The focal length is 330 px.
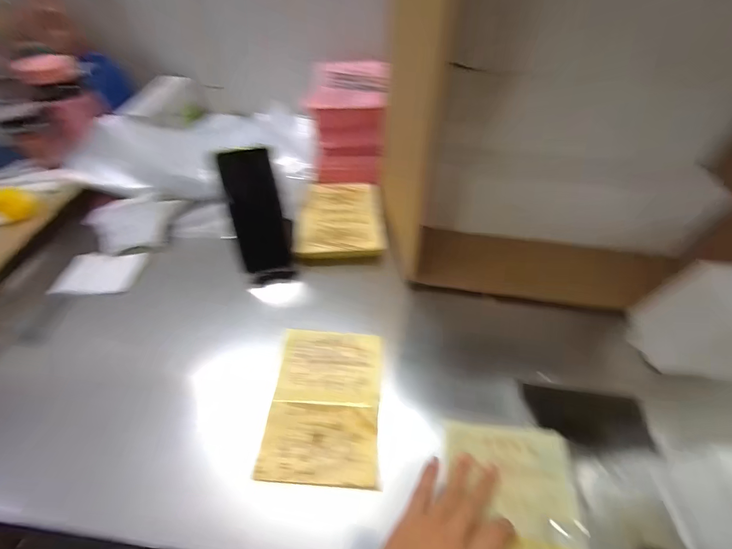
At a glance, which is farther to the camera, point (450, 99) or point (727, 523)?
point (450, 99)

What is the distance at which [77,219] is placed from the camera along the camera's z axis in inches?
19.86

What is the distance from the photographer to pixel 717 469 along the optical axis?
0.262 meters

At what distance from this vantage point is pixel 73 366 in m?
0.506

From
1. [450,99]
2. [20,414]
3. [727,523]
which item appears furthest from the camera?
[20,414]

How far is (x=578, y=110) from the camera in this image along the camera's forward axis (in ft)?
1.230

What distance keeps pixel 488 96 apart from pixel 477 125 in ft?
0.115

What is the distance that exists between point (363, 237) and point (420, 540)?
0.361 meters

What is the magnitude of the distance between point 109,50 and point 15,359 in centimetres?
55.7

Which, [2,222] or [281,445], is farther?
[2,222]

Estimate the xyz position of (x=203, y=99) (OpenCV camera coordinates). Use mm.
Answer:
(-328, -354, 667)

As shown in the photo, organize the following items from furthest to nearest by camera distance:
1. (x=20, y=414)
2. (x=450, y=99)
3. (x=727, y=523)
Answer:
(x=20, y=414)
(x=450, y=99)
(x=727, y=523)

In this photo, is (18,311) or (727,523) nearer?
(727,523)

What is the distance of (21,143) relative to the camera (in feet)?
1.692

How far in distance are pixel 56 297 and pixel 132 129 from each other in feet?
0.891

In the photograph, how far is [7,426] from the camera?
1.468 ft

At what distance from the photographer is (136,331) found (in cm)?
55.7

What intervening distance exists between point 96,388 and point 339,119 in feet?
1.936

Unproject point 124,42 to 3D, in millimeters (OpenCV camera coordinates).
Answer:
(-458, -440, 625)

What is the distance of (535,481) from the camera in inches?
12.32

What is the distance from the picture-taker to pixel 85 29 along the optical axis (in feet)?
1.872

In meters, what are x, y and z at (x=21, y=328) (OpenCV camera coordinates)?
(-0.461, 0.072, 0.441)

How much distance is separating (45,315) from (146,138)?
11.74 inches
